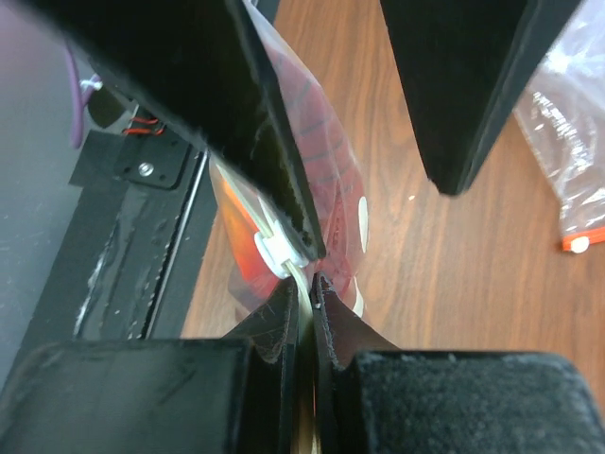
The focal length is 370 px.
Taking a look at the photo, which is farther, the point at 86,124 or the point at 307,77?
the point at 86,124

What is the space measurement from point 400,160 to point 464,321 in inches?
6.86

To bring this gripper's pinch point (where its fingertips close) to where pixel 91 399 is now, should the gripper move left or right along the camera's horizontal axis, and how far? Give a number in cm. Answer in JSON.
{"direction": "left", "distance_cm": 1.7}

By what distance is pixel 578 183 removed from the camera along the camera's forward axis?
36.0cm

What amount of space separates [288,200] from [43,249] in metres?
0.40

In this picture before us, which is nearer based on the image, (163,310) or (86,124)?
(163,310)

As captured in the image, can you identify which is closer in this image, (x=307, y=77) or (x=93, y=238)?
(x=307, y=77)

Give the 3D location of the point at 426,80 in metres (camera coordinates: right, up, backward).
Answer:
(0.029, 0.037, -0.090)

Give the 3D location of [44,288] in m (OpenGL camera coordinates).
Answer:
(-0.265, -0.055, -0.367)

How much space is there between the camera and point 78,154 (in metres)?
0.40

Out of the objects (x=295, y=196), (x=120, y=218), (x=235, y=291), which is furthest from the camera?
(x=120, y=218)

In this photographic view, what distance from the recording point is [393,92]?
0.41 metres

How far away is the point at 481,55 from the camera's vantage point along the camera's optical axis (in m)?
0.07

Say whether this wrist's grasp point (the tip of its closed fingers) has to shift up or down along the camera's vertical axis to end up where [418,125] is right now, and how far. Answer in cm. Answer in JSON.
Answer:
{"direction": "up", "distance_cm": 4.8}

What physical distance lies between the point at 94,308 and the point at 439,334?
1.100 ft

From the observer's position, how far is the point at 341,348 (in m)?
0.07

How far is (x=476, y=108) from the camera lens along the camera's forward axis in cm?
7.8

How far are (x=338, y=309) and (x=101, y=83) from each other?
449mm

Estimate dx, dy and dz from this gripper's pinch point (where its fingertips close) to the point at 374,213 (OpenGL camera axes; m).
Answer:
(0.068, 0.038, -0.232)

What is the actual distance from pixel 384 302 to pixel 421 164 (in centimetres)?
15.1

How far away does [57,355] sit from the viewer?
3.3cm

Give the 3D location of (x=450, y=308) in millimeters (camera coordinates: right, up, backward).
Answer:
(135, -73, -356)

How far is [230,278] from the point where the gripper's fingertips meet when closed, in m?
0.23

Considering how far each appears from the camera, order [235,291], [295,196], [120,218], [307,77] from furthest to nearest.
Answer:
[120,218] → [235,291] → [307,77] → [295,196]

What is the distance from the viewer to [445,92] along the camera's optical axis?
8.5cm

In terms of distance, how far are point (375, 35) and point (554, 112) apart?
211 millimetres

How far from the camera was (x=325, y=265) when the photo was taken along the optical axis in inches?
5.53
